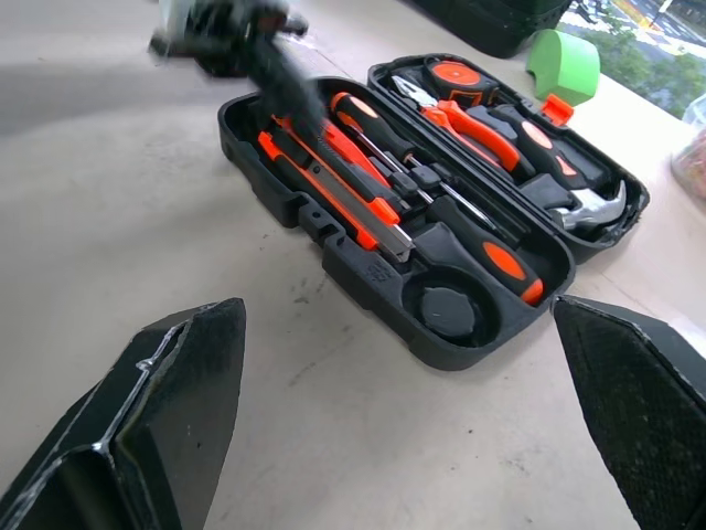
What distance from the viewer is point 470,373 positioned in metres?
0.244

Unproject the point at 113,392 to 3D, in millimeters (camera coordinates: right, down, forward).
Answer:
(-33, 18, 61)

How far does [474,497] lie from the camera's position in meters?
0.203

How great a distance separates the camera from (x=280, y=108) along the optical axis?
0.275 meters

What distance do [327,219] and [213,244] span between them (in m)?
0.070

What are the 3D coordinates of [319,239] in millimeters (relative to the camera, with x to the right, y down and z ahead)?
(-16, -17, 261)

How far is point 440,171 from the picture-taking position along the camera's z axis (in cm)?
32.3

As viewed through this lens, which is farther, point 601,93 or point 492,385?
point 601,93

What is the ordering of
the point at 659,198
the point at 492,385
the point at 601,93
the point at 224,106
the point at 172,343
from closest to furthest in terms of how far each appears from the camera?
the point at 172,343, the point at 492,385, the point at 224,106, the point at 659,198, the point at 601,93

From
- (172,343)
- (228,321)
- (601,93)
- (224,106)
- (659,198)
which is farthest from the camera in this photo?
(601,93)

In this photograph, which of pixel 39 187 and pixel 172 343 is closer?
pixel 172 343

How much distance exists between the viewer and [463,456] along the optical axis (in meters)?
0.214

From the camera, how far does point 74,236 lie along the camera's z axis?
243 millimetres

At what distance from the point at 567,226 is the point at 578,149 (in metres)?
0.111

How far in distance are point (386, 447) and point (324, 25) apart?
44.7cm

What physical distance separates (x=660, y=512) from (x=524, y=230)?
0.259 m

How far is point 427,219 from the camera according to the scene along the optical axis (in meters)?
0.299

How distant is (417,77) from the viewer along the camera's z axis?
0.396m

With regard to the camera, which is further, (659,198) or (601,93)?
(601,93)

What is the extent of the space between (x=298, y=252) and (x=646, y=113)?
51.4 centimetres

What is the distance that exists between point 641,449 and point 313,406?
0.161 metres

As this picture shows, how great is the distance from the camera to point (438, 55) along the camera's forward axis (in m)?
0.417

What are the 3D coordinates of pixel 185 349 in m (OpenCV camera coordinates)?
(-0.026, 0.013, 0.071)
